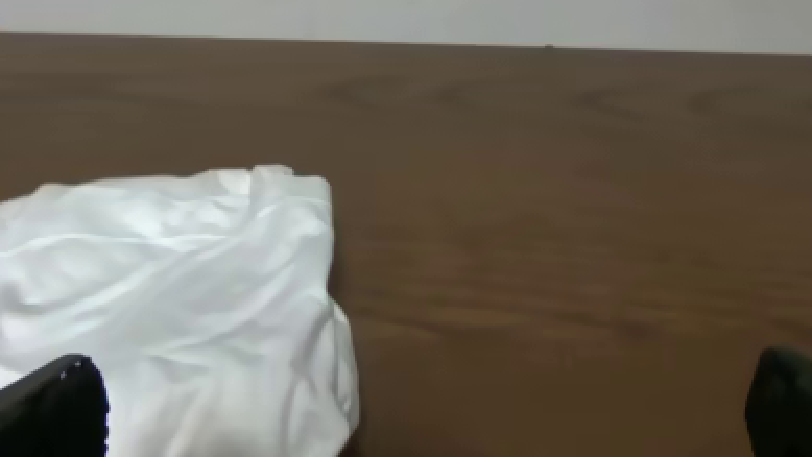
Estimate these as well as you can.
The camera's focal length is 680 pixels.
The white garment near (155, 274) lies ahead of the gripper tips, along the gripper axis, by 157 mm.
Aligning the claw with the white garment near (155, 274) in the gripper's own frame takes 107 mm left and 99 mm down.
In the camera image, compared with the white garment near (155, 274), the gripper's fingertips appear lower.
